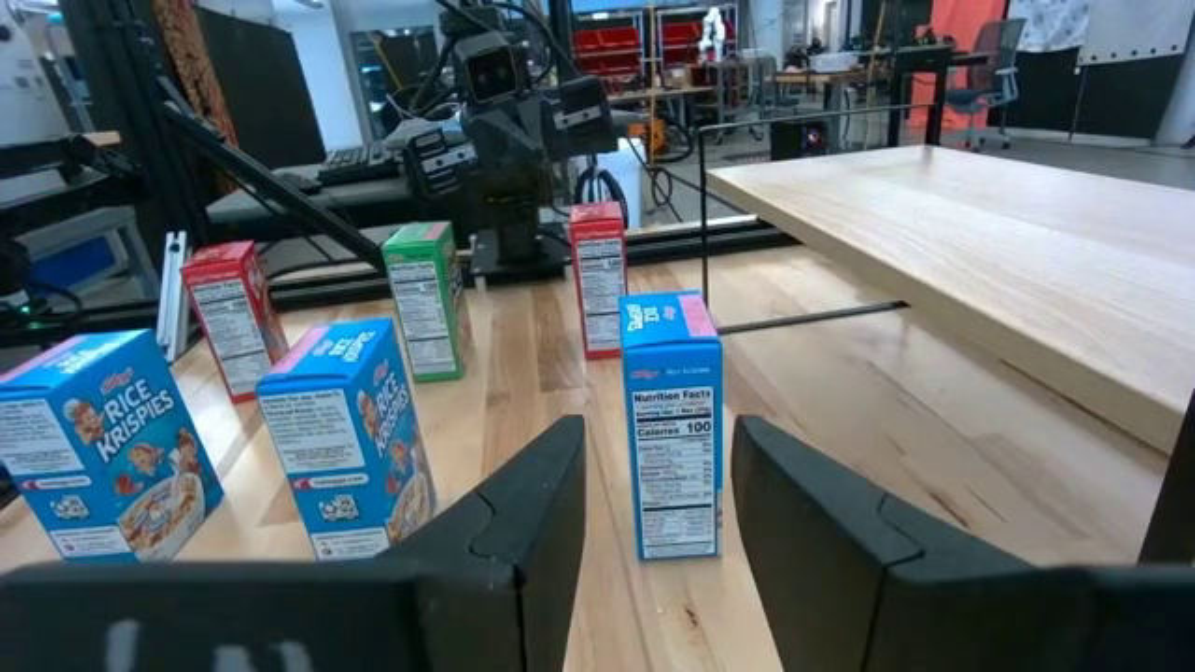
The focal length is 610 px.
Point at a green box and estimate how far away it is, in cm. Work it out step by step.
Pixel: (421, 249)
Edges: (413, 225), (448, 380)
Apparent span = √((448 - 413)² + (380 - 225)²) = 159 px
Actual span ≈ 13.5 cm
Depth = focal length · actual span / apparent span = 610 · 13.5 / 159 = 51.8 cm
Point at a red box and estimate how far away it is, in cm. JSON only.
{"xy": [221, 271], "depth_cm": 48.2}
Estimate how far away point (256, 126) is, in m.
2.681
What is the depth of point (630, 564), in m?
0.303
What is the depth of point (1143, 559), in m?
0.157
